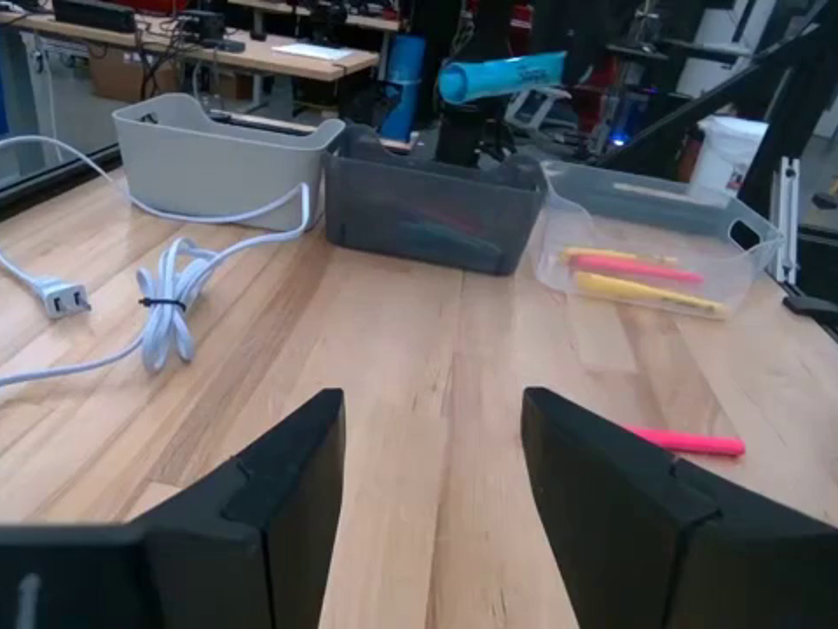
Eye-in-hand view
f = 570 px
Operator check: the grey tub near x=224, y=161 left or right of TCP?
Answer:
left
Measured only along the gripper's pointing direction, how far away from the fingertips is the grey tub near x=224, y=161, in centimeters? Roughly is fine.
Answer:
approximately 41 cm
